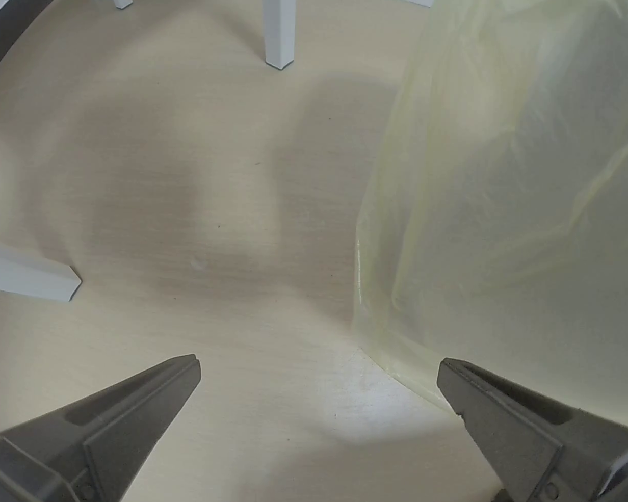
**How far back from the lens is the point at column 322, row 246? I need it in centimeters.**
22.8

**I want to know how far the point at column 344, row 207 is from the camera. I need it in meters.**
0.239

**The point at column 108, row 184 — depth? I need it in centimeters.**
22.3

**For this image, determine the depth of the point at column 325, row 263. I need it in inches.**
8.9

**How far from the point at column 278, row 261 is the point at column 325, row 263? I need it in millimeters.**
41

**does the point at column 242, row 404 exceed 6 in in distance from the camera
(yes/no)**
yes

